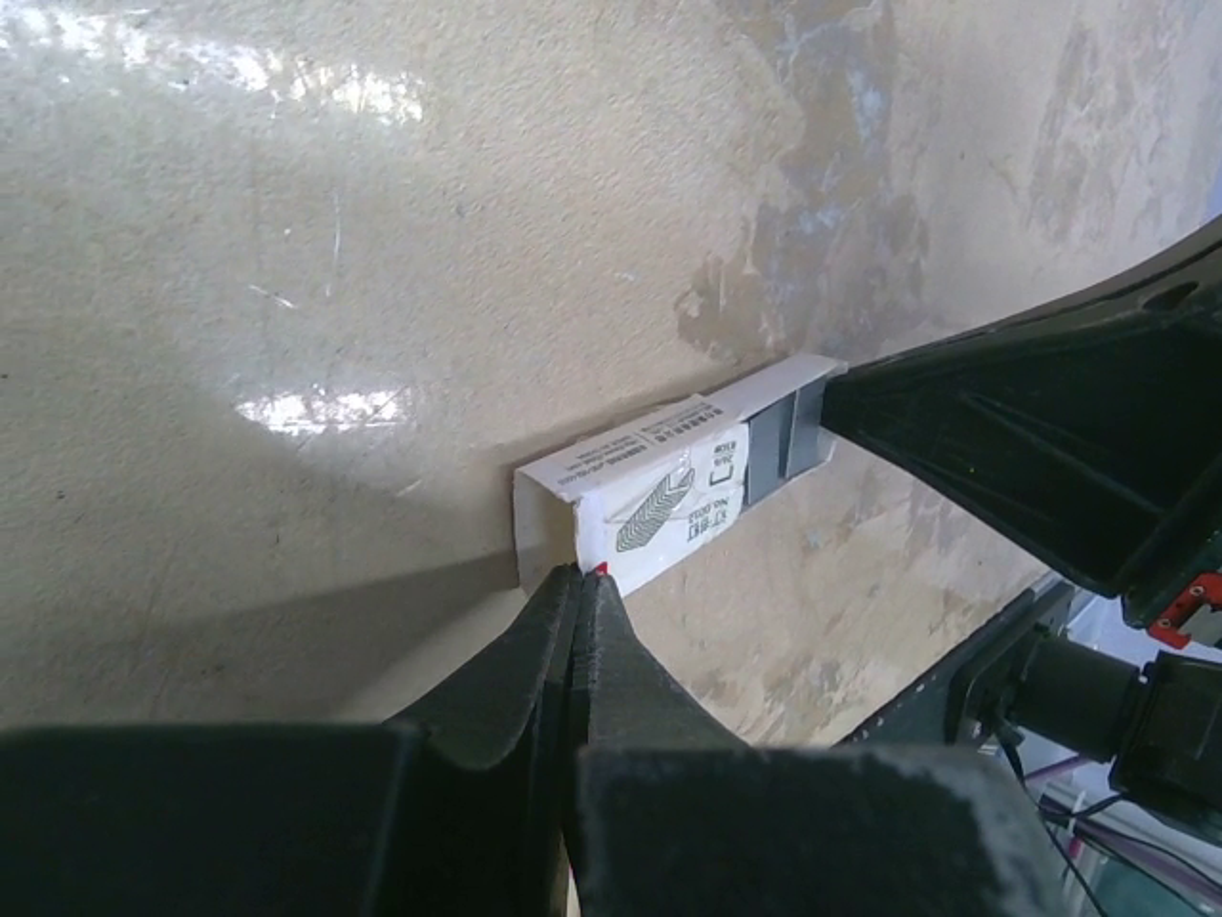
Set the gripper width for the box: how wide is it? Report lengths in centimetres. -> That'd be about 3.2 centimetres.
